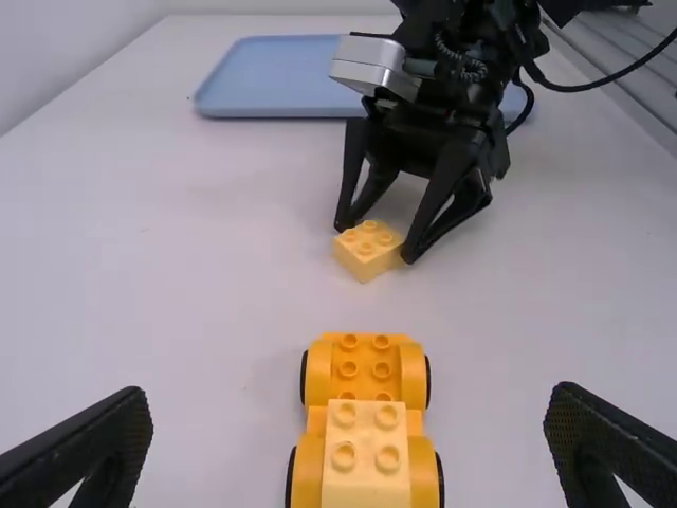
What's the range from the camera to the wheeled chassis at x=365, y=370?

7.8 inches

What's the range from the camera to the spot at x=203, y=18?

30.4 inches

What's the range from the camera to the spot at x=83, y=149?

15.7 inches

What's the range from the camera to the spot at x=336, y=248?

11.0 inches

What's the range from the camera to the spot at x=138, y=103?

18.9 inches

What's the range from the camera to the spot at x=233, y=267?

11.1 inches

